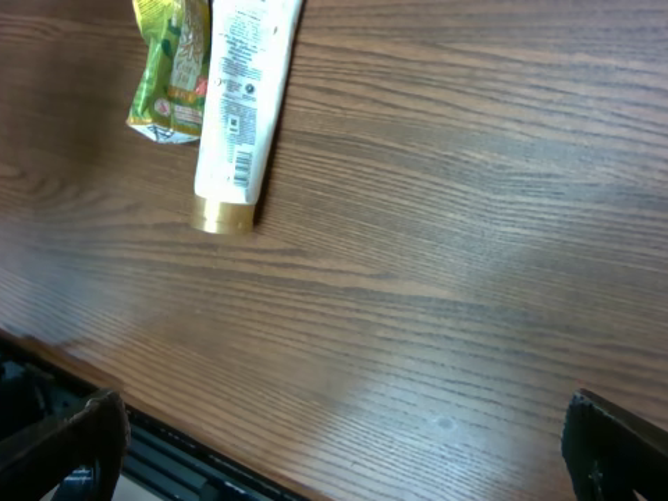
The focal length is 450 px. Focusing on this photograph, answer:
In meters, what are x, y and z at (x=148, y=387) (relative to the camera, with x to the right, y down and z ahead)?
(-0.183, 0.135, 0.448)

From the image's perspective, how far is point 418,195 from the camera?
1.040ft

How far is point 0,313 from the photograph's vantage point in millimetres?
546

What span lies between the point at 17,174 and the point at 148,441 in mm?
333

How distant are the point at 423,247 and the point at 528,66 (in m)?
0.134

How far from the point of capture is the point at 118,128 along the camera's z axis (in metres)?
0.436

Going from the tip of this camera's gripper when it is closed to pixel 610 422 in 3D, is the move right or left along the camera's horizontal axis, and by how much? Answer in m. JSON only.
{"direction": "right", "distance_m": 0.047}

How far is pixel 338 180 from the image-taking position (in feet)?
1.124

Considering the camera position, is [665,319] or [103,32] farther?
[103,32]

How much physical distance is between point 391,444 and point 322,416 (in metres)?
0.060

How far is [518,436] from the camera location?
0.989 ft

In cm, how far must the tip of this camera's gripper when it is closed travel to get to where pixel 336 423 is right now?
28.5

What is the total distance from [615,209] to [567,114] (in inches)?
2.55

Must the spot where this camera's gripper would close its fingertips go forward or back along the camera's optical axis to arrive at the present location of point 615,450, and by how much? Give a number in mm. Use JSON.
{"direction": "back", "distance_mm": 19}

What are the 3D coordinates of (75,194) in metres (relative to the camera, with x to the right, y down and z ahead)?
(-0.267, -0.059, 0.470)

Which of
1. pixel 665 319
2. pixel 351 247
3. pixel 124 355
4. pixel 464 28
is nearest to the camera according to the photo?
pixel 665 319

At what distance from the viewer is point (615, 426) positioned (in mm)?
76

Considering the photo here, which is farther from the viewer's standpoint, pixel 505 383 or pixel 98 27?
pixel 98 27

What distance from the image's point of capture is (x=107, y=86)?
0.438 m

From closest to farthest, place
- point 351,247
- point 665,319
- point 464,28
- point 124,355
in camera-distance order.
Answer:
point 665,319, point 464,28, point 351,247, point 124,355

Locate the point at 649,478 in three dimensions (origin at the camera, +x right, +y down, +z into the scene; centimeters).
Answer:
(4.9, 3.5, 6.9)

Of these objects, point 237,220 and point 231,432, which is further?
point 231,432

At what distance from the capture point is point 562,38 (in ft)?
0.888

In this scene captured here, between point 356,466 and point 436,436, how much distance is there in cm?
7.3

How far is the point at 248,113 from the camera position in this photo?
334 mm

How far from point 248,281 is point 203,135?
4.95 inches

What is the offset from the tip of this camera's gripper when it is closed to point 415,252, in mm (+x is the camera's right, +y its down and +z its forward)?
(57, -33, 226)
